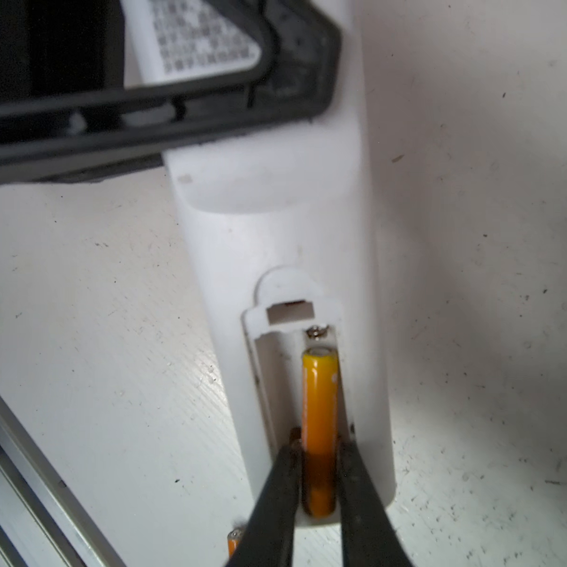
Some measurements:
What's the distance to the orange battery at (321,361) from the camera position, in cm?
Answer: Looks like 8.5 centimetres.
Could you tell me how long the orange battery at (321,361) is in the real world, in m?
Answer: Maybe 0.045 metres.
